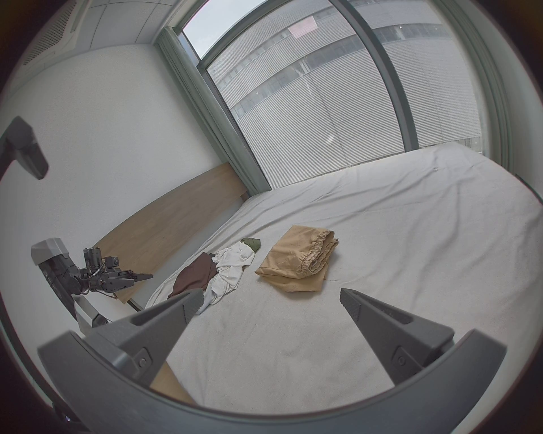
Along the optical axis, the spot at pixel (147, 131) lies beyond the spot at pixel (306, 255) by 19 inches.
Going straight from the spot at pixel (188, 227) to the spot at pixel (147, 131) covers 36 inches.
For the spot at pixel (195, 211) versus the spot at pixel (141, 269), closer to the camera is the spot at pixel (141, 269).
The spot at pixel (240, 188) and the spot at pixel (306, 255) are 52 inches apart.
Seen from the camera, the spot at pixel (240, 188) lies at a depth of 62 inches.
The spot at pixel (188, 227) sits 42 inches from the camera.
